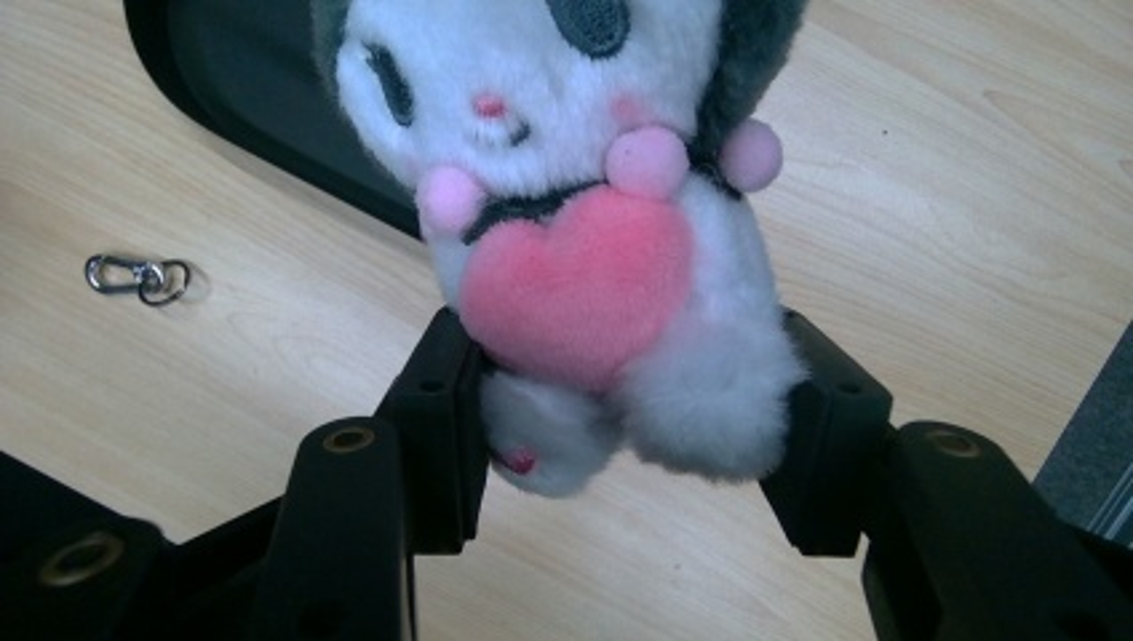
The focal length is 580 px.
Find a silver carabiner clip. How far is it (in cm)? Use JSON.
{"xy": [116, 273], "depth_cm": 33.2}
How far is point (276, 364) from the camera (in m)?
0.33
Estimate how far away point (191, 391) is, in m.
0.33
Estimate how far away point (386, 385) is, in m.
0.33
